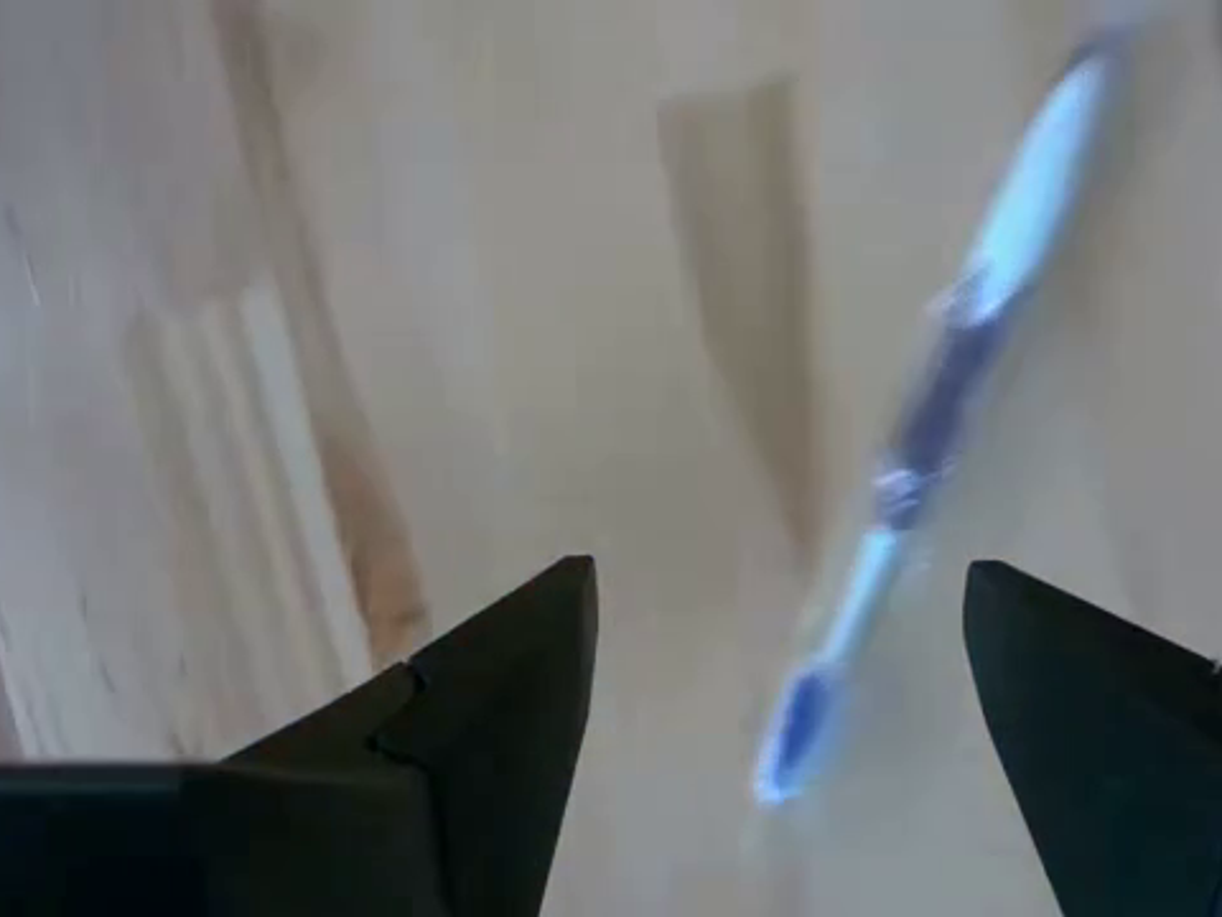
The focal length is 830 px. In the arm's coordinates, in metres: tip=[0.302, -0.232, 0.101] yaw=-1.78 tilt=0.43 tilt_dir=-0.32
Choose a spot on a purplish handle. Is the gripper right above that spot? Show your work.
Purplish handle: pixel (927, 436)
Spot straight below the gripper: (727, 573)
Offset right in the image ≈ 0.049 m
Offset up in the image ≈ 0.034 m
Image right, in the arm's axes = (cos(yaw), sin(yaw)) = (cos(-1.78), sin(-1.78)) = (-0.208, -0.978)
Image up, in the arm's axes = (-sin(yaw), cos(yaw)) = (0.978, -0.208)
Move = offset right * image right + offset up * image up = 0.049 * (-0.208, -0.978) + 0.034 * (0.978, -0.208) = (0.023, -0.055) m
Goal = tip + move = (0.302, -0.232) + (0.023, -0.055) = (0.325, -0.287) m
Length of the move = sqrt(0.023^2 + (-0.055)^2) = 0.060 m
Lined up (within 0.02 m)? 0.060 >= 0.02, so no
